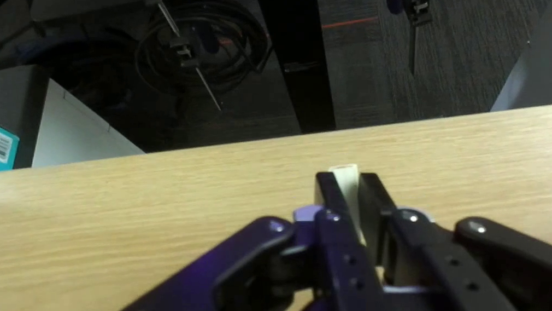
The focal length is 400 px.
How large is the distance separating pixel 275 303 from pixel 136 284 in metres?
0.251

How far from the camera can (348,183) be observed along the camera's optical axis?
17.1 centimetres

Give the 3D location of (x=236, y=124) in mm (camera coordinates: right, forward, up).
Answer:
(-120, 1225, 96)

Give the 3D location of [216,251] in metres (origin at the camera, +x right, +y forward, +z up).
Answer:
(-0.016, 0.108, -0.026)

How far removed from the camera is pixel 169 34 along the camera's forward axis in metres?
0.485

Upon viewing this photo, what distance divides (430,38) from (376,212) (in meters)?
1.222

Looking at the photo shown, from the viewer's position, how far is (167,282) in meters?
0.097

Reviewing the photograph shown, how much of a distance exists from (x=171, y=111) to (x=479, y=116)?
1.011m

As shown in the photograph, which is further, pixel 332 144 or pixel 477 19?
pixel 477 19

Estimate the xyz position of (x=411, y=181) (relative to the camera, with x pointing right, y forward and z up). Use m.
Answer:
(0.109, 0.320, -0.021)

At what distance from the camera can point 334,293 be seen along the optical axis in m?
0.087

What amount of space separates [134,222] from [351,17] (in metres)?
1.146

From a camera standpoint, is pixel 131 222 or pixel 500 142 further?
pixel 131 222

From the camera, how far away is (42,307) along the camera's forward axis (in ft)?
1.129

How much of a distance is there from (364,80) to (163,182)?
0.957 meters

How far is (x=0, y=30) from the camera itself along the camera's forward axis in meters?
1.683

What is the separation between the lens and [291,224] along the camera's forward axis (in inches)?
4.88

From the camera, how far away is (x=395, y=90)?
3.869 feet

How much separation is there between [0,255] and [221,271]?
37.0cm

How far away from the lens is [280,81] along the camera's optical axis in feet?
4.121

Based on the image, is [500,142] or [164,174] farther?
[164,174]

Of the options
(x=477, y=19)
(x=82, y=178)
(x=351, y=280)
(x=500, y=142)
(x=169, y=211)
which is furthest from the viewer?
(x=477, y=19)

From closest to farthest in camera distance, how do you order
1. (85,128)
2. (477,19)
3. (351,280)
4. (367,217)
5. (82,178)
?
(351,280), (367,217), (82,178), (85,128), (477,19)
